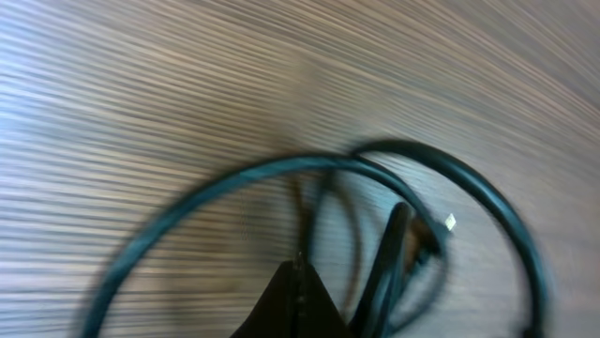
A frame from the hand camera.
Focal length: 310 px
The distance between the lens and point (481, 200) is 17.6 centimetres.
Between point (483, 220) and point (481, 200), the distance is 1.3 centimetres.
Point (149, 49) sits 9.5 centimetres from the camera.
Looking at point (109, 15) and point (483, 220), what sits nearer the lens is point (109, 15).
